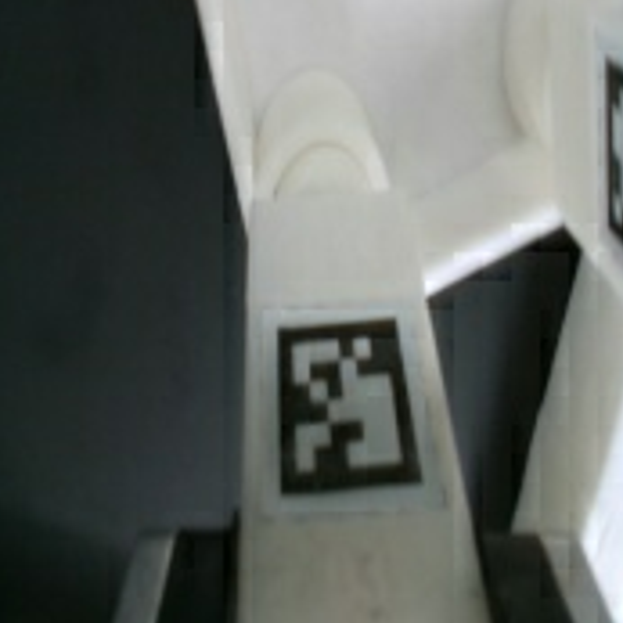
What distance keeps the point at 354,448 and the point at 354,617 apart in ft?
0.04

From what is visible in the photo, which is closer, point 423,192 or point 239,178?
point 239,178

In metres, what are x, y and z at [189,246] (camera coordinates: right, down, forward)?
(-0.035, -0.010, 0.161)

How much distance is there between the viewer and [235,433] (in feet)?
0.58

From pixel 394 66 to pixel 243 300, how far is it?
5.7cm

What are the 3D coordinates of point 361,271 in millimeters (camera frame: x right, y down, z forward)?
(8, -3, 85)

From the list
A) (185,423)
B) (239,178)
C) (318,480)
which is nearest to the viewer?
(318,480)

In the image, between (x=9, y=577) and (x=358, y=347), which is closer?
(x=358, y=347)

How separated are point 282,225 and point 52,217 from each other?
0.313 ft

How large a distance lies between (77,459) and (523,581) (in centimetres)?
14.3

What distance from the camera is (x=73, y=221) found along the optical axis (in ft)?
0.52

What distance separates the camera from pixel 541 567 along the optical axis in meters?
0.07

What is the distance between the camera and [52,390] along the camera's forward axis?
0.556ft

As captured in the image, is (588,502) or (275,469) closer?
(275,469)

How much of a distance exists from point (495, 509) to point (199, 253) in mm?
107

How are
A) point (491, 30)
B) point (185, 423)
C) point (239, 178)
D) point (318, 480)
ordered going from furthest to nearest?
point (185, 423) > point (491, 30) > point (239, 178) > point (318, 480)

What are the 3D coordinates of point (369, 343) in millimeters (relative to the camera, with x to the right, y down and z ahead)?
(8, 3, 80)

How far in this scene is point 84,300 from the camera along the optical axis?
0.16m

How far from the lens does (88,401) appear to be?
0.561 feet

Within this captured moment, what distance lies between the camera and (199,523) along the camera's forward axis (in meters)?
0.18

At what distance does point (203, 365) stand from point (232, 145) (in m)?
0.06

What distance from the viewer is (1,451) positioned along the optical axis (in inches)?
6.83

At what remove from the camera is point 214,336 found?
6.63 inches
